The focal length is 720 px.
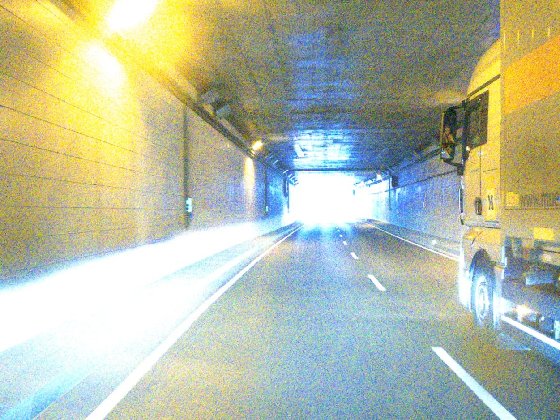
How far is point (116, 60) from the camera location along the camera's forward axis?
10896 mm

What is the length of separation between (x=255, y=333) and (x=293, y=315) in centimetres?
168

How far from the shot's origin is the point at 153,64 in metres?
13.0

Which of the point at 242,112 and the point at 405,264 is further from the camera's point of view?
the point at 242,112

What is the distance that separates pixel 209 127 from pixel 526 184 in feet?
49.1

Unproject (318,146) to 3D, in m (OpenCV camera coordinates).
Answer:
(2.05, -3.22, 38.51)

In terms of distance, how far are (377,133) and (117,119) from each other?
22398mm

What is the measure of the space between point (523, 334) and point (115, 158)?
6384 millimetres

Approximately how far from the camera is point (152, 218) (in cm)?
1327

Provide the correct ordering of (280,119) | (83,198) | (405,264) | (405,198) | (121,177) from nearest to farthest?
(83,198)
(121,177)
(405,264)
(280,119)
(405,198)

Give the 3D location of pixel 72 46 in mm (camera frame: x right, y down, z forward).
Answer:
(-2520, -1889, 8843)

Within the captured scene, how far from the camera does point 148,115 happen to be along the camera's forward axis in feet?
42.8

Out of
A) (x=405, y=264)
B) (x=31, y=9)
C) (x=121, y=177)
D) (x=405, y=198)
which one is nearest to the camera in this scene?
(x=31, y=9)

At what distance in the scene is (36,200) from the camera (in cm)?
755

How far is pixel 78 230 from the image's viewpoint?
8.95 metres

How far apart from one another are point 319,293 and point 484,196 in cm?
519

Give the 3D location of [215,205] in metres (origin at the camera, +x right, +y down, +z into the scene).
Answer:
(-1.94, -0.12, 21.99)

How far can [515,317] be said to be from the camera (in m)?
7.30

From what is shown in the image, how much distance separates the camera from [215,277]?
50.7ft

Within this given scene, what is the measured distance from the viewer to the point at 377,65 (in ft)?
55.1

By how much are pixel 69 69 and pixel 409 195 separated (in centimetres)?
3955

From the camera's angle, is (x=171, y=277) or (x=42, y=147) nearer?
(x=42, y=147)

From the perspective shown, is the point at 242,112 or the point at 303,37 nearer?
the point at 303,37
